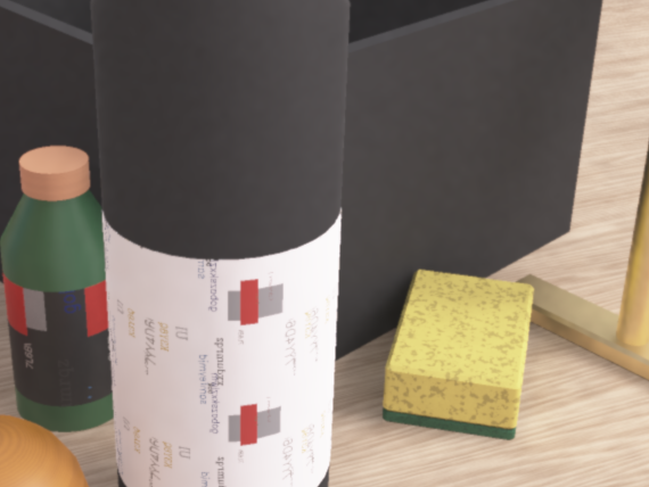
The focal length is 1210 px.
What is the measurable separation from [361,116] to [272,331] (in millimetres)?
180

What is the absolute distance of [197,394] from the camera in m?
0.438

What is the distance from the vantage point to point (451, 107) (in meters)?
0.633

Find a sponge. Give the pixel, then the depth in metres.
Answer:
(459, 355), 0.588 metres

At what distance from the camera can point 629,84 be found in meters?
1.022

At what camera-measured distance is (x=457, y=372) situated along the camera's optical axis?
22.64 inches

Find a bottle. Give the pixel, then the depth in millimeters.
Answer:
[58, 295], 542 millimeters

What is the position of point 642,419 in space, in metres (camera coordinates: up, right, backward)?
(-0.087, 0.158, -0.602)

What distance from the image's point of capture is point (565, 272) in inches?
28.79

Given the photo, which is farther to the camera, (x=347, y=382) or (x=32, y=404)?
(x=347, y=382)

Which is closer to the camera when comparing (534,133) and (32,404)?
(32,404)

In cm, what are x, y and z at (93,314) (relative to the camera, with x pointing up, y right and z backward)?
(-3.2, -10.5, -55.4)

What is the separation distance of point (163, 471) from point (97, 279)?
0.392 ft

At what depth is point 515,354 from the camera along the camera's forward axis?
1.938 ft

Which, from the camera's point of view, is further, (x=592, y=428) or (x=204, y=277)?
(x=592, y=428)

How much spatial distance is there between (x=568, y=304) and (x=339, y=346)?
0.135 m

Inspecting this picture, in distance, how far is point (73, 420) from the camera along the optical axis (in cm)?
57.5

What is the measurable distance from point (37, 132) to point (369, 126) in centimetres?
17.0

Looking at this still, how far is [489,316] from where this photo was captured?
24.44 inches
